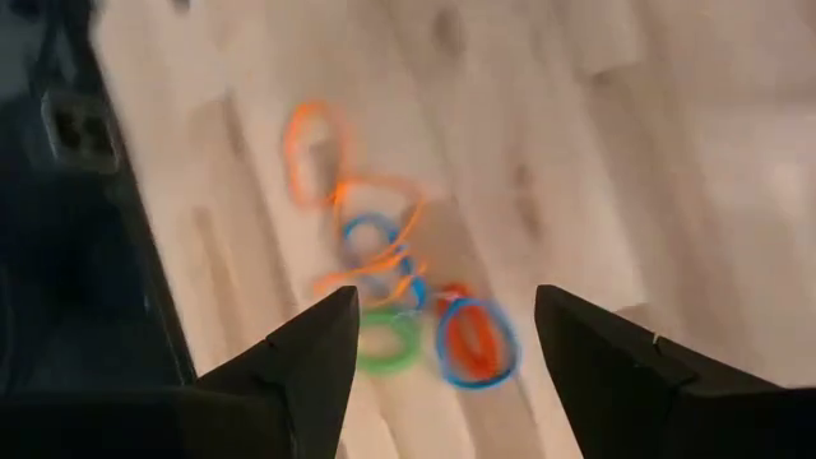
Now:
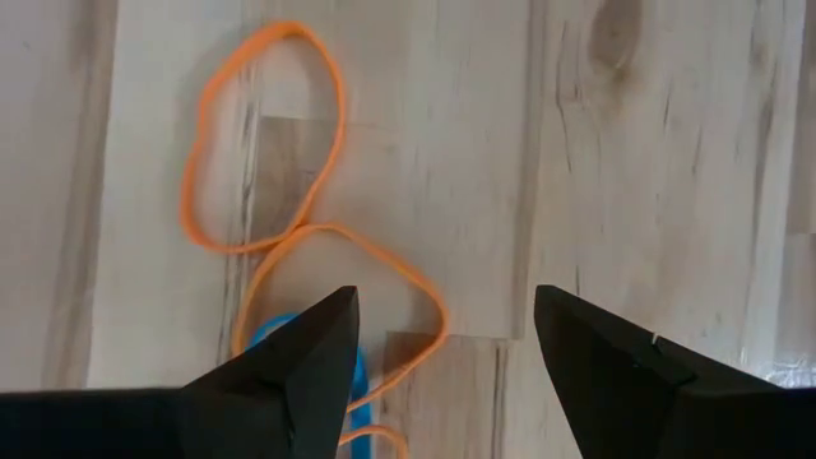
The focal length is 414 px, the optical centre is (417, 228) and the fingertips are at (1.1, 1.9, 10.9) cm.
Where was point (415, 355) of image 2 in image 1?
[410, 217]
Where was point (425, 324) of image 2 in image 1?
[412, 203]
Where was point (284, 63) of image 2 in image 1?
[315, 121]
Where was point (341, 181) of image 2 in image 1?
[352, 159]
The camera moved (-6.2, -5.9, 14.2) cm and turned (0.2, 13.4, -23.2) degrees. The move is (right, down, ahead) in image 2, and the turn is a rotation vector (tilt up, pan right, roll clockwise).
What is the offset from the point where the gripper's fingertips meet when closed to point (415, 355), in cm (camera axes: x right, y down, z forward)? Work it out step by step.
Match in image 1: (410, 217)
Lens distortion: small
Corrected for the turn = (410, 217) rotated by (-0.2, -13.4, 23.2) degrees = (319, 196)
Parallax in y = 196 - 355 = -159 px
Pixels from centre = 196 - 228 = -32 px
Depth = (focal length × move down - pixels from centre × move ahead) / parallax = (414 × (-5.9) - (-32) × 14.2) / (-159) = (-2442.6 - (-454.4)) / (-159) = -1988.2 / (-159) = 12.5 cm
Right of the camera = (x - centre x) × depth / focal length = (415 - 417) × 12.5 / 414 = -0.1 cm
Down from the camera = (y - centre y) × depth / focal length = (355 - 228) × 12.5 / 414 = 3.8 cm
Offset = (right, down, depth) - fingertips = (-0.1, 3.8, 12.5) - (1.1, 1.9, 10.9) = (-1.2, 1.9, 1.6) cm
If I closed now, would that point be between the fingertips? no
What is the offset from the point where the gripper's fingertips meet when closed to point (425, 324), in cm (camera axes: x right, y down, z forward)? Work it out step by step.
Match in image 1: (412, 203)
Lens distortion: small
Corrected for the turn = (412, 203) rotated by (-0.2, -13.4, 23.2) degrees = (326, 184)
Parallax in y = 184 - 324 = -140 px
Pixels from centre = 184 - 228 = -44 px
Depth = (focal length × move down - pixels from centre × move ahead) / parallax = (414 × (-5.9) - (-44) × 14.2) / (-140) = (-2442.6 - (-624.8)) / (-140) = -1817.8 / (-140) = 13.0 cm
Right of the camera = (x - centre x) × depth / focal length = (425 - 417) × 13.0 / 414 = 0.3 cm
Down from the camera = (y - centre y) × depth / focal length = (324 - 228) × 13.0 / 414 = 3.0 cm
Offset = (right, down, depth) - fingertips = (0.3, 3.0, 13.0) - (1.1, 1.9, 10.9) = (-0.8, 1.1, 2.1) cm
If I closed now, would that point be between the fingertips? no
